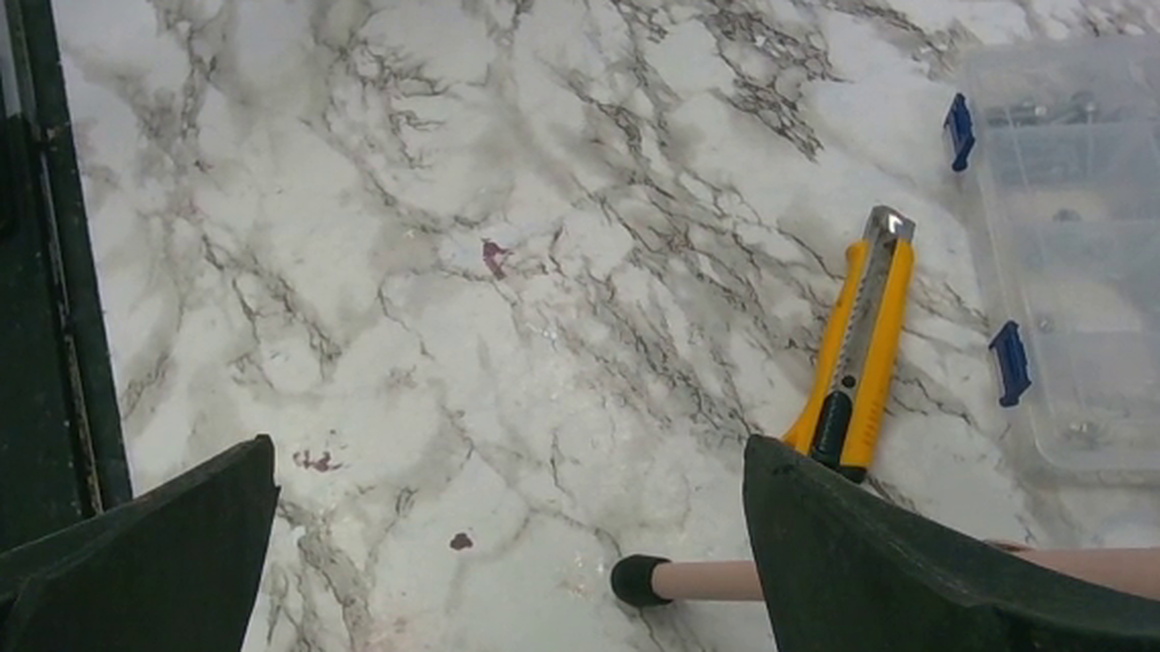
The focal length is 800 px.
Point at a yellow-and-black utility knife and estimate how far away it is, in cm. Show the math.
Location: (836, 430)
Edge pixels: (827, 329), (896, 352)
Apparent size = sqrt((896 - 827)**2 + (352 - 329)**2) = 73 px
Actual size ~ 3.0 cm
Depth = focal length * actual size / apparent size = 800 * 3.0 / 73 = 32.9 cm
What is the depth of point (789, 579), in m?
0.123
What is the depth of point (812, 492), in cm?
11.3
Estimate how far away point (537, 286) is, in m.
0.399
